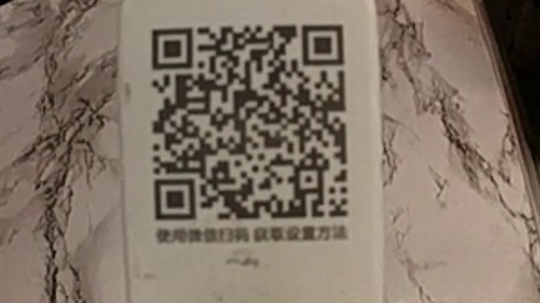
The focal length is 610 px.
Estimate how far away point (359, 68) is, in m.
0.079
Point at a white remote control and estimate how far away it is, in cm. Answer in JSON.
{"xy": [250, 78], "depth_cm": 8.0}
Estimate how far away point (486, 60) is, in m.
0.493
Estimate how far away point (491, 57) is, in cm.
49.8
